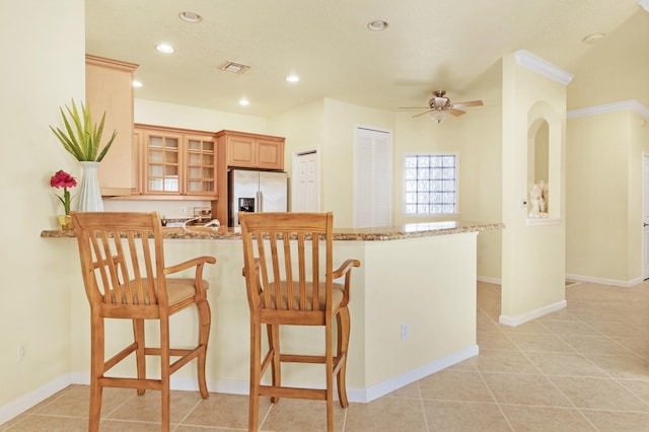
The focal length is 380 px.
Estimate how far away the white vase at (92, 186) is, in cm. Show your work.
Opposite edges: (90, 161), (90, 211)
Actual span ~ 33.0 cm
Span in the image = 211 - 161 = 50 px
Depth = focal length * actual span / span in the image = 380 * 33.0 / 50 = 250.8 cm
